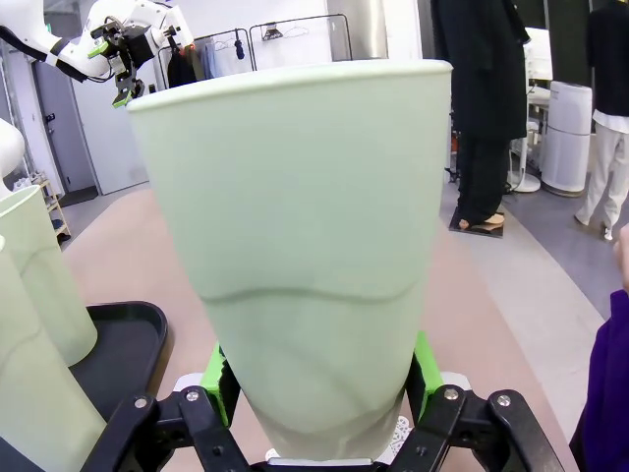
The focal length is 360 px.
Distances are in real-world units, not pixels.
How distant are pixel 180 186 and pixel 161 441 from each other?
77 millimetres

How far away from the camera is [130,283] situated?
378 mm

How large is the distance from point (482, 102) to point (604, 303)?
3.711ft

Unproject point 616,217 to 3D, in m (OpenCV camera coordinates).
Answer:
(1.822, -0.169, 1.642)

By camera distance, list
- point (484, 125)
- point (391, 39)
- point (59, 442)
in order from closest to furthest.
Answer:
1. point (59, 442)
2. point (484, 125)
3. point (391, 39)

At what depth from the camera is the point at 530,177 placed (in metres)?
2.42

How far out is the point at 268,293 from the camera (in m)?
0.07

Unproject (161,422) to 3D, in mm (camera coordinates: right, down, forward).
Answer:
(-45, 51, 86)

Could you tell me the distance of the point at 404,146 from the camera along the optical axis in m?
0.06

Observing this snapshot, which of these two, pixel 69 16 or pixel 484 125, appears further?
pixel 69 16

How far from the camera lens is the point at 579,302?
4.300ft

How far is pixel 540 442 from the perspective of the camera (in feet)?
0.22

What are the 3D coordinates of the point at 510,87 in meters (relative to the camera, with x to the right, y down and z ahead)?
(0.926, -0.768, 1.442)

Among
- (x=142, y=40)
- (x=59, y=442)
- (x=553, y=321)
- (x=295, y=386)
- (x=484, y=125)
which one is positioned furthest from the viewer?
(x=484, y=125)

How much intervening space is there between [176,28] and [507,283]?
1.63 m

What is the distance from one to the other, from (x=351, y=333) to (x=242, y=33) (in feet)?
12.32

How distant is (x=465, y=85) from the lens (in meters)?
1.55

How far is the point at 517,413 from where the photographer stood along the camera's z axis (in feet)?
0.26

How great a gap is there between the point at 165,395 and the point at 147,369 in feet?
0.09

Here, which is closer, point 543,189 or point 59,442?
point 59,442

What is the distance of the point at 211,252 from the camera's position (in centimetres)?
7.0

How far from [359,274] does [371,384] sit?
0.04 m

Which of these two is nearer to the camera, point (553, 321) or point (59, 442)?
point (59, 442)
